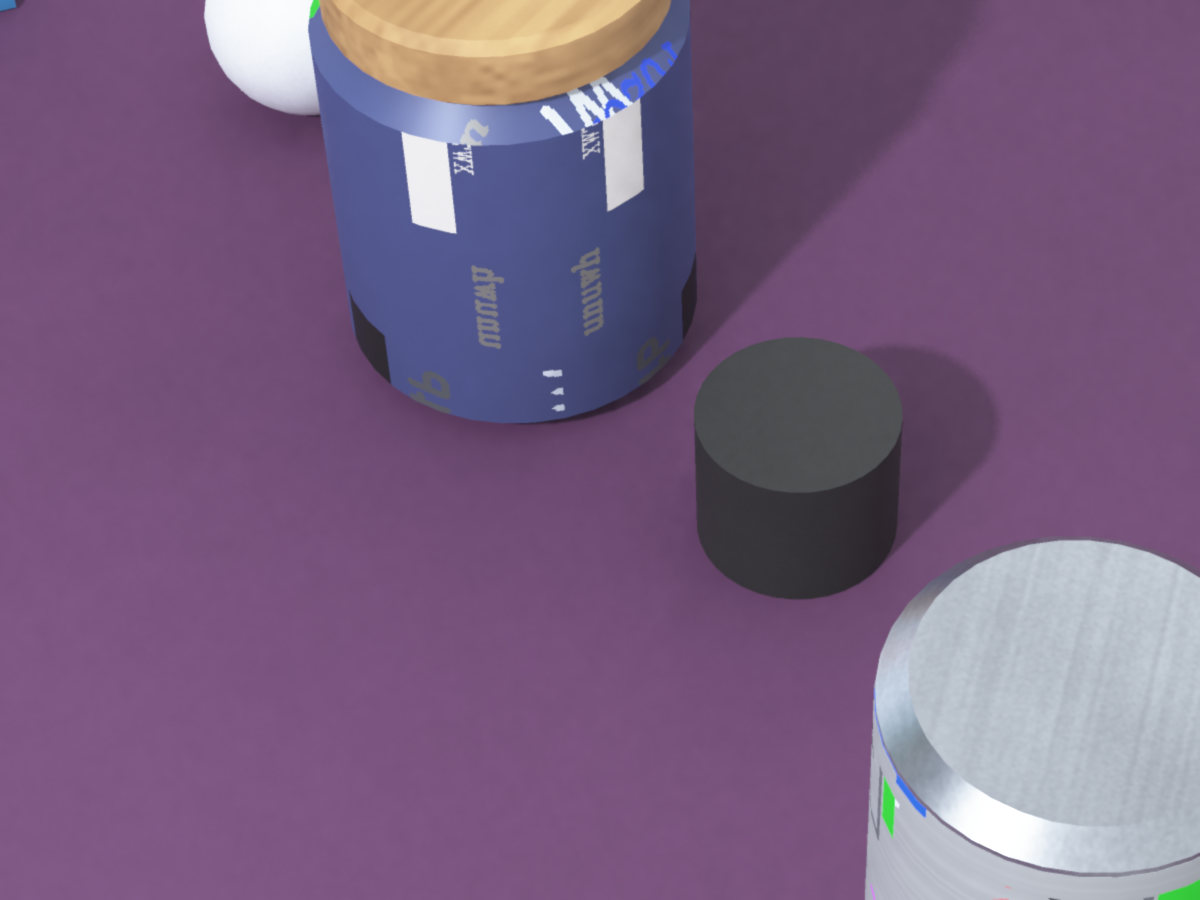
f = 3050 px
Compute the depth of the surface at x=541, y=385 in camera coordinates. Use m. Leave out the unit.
0.580
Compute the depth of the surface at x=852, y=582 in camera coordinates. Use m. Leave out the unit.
0.564
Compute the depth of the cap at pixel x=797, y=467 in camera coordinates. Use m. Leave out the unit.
0.545
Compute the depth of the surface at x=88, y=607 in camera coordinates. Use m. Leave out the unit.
0.570
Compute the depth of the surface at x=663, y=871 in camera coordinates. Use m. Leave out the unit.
0.526
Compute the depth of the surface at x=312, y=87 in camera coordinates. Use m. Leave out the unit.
0.634
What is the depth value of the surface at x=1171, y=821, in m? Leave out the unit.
0.370
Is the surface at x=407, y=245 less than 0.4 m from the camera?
No
